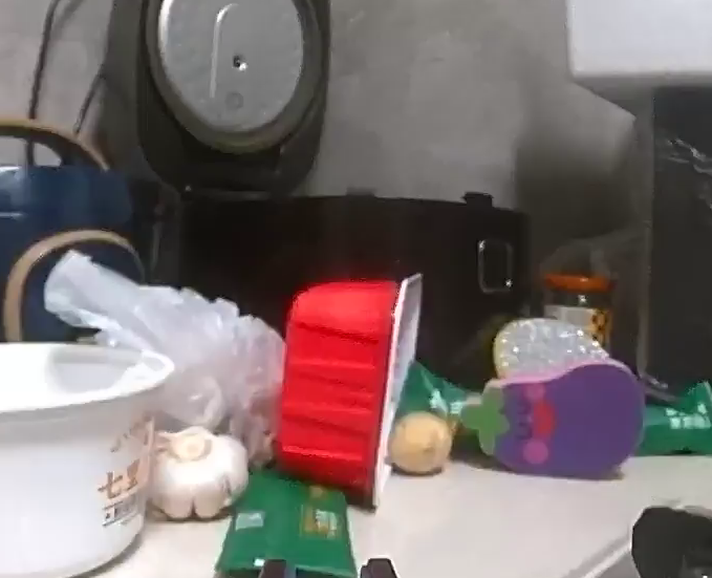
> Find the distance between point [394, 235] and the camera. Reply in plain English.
The distance from the camera to point [394, 235] is 55.5 centimeters.
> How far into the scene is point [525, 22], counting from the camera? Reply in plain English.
The depth of point [525, 22] is 79.1 centimeters.
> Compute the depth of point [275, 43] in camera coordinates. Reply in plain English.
Measured from the camera, point [275, 43] is 81.2 centimeters away.
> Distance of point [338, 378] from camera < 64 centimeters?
yes
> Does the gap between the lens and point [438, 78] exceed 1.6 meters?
no
